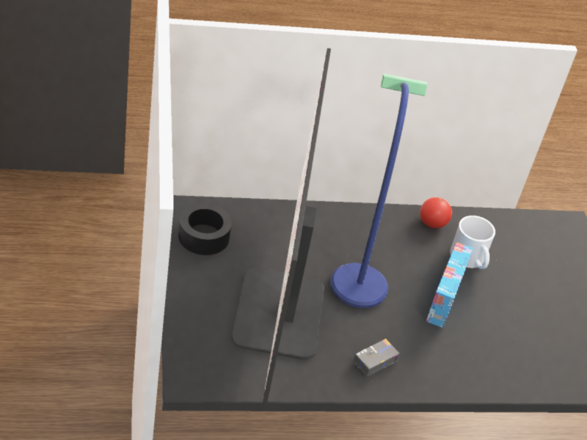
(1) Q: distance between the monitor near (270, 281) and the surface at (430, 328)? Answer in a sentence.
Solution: I'd say 0.35 meters.
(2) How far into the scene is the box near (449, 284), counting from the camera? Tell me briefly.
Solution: About 2.15 meters from the camera.
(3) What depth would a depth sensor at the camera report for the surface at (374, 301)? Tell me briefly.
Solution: 2.19 meters, roughly.
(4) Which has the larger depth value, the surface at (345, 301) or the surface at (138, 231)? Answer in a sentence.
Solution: The surface at (138, 231), it's more distant.
